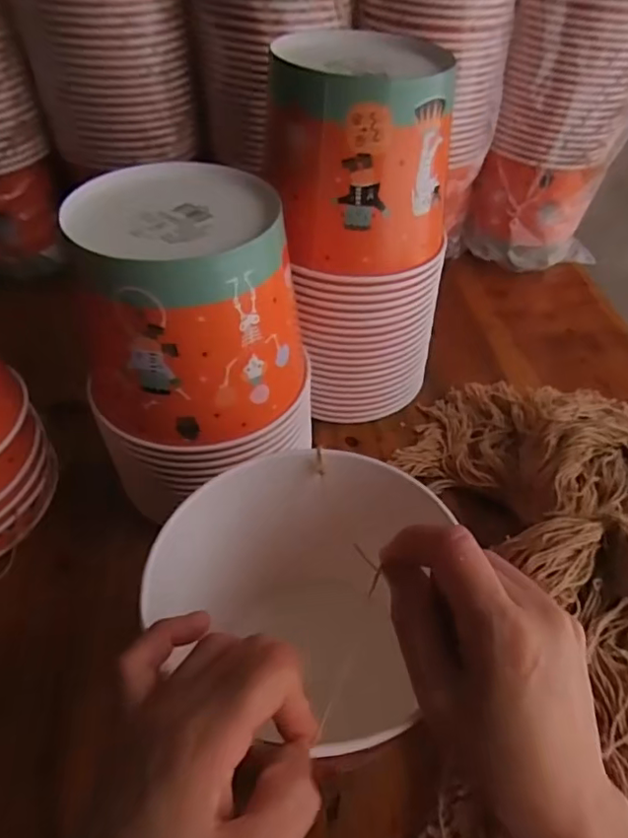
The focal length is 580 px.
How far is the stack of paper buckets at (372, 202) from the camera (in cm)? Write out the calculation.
Endpoints: (362, 29), (352, 423)
Physical size ~ 33.9 cm
Size in the image = sqrt((362 - 352)**2 + (423 - 29)**2) = 394 px
Depth = focal length * physical size / size in the image = 580 * 33.9 / 394 = 49.9 cm
